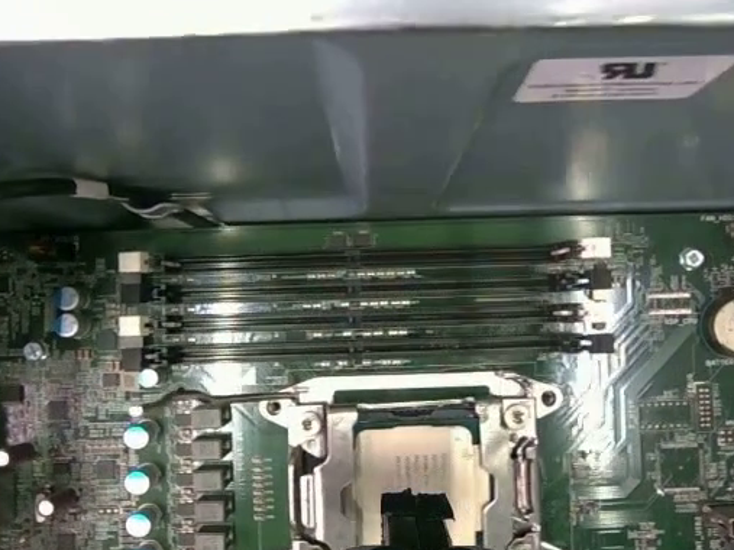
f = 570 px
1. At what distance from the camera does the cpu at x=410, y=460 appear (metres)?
0.188 m
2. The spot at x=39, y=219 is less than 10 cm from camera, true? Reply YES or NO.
NO
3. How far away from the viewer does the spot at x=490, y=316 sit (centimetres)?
19.7 cm
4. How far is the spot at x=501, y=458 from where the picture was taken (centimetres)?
18.9 cm
